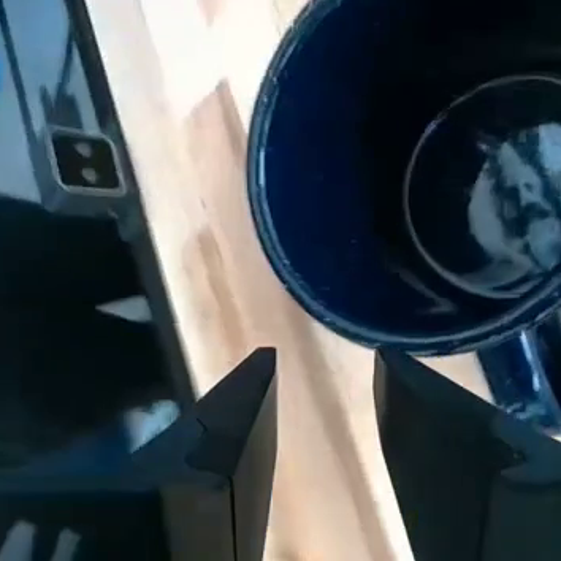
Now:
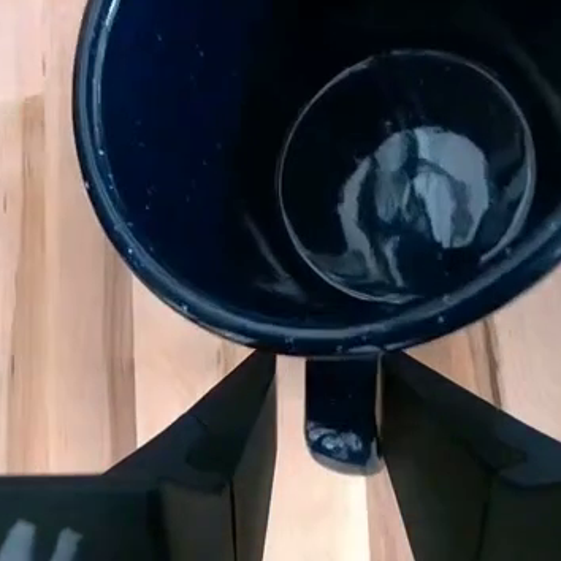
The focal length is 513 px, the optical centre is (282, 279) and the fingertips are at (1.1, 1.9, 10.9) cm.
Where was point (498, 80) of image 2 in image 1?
[556, 77]
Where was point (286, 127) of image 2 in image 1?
[398, 187]
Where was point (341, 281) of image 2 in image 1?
[486, 288]
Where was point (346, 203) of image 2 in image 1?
[477, 222]
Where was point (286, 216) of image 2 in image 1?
[428, 257]
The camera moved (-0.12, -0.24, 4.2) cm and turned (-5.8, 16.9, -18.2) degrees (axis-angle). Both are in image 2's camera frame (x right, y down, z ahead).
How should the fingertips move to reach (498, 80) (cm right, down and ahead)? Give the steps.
Same point in image 1: (556, 77)
Lens distortion: small
Without the rotation = (556, 77) rotated by (5.8, -16.9, 18.2) degrees = (443, 110)
Shift in x = 443 − 498 = -55 px
Pixels from centre = 443 − 282 = 161 px
Depth = (focal length × move right − pixels from centre × move ahead) ÷ shift = (513 × (-0.12) − 161 × 4.2) ÷ (-55) = (-61.56 − 676.2) ÷ (-55) = -737.76 ÷ (-55) = 13.4 cm
Right of the camera = (x − centre x) × depth ÷ focal length = (498 − 282) × 13.4 ÷ 513 = 5.6 cm
Down from the camera = (y − centre y) × depth ÷ focal length = (80 − 279) × 13.4 ÷ 513 = -5.2 cm
Offset = (right, down, depth) − fingertips = (5.6, -5.2, 13.4) − (1.1, 1.9, 10.9) = (4.5, -7.1, 2.5) cm
Between the fingers? no
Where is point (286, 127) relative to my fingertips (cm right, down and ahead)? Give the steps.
Same point in image 1: (398, 187)
Lens distortion: small
Without the rotation = (398, 187) rotated by (5.8, -16.9, 18.2) degrees = (279, 153)
Shift in y = 153 − 127 = 26 px
Pixels from centre = 153 − 279 = -126 px
Depth = (focal length × move down − pixels from centre × move ahead) ÷ shift = (513 × (-0.24) − (-126) × 4.2) ÷ 26 = (-123.12 − (-529.2)) ÷ 26 = 406.08 ÷ 26 = 15.6 cm
Right of the camera = (x − centre x) × depth ÷ focal length = (286 − 282) × 15.6 ÷ 513 = 0.1 cm
Down from the camera = (y − centre y) × depth ÷ focal length = (127 − 279) × 15.6 ÷ 513 = -4.6 cm
Offset = (right, down, depth) − fingertips = (0.1, -4.6, 15.6) − (1.1, 1.9, 10.9) = (-1.0, -6.5, 4.7) cm
Between the fingers? no
